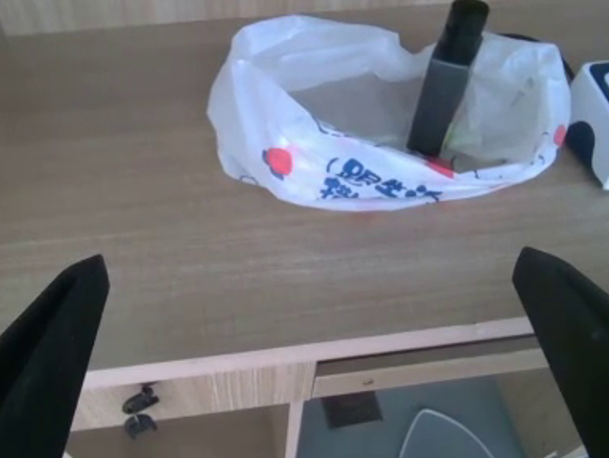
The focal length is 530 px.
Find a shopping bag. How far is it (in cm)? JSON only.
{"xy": [292, 139], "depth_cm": 40.1}
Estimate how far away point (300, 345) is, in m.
0.40
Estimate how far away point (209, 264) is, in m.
0.44
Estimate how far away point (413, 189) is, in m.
0.41
